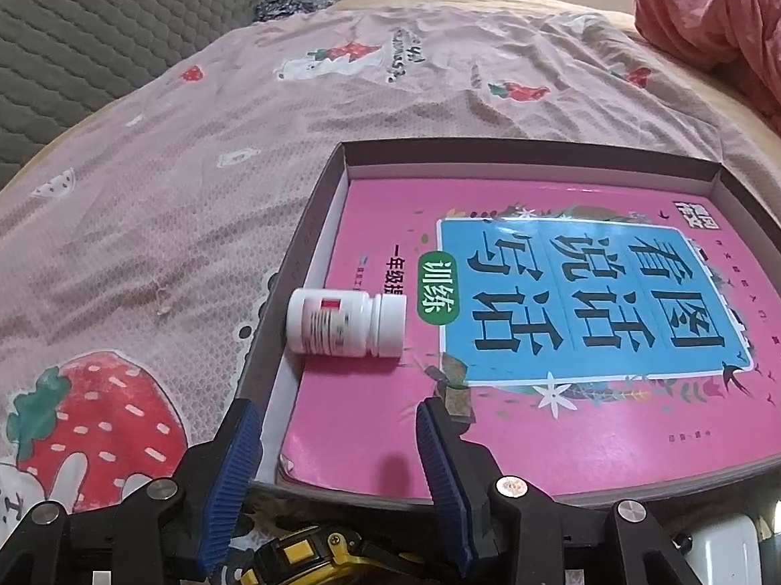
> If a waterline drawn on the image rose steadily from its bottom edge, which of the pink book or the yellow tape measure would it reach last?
the pink book
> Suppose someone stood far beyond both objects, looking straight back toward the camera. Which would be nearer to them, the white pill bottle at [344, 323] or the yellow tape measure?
the white pill bottle
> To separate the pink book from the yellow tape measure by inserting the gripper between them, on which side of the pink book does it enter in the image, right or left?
left
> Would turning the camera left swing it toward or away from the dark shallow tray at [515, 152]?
away from
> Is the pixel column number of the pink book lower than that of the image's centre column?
no
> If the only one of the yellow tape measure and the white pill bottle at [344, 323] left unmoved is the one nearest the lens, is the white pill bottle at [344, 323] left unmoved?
no
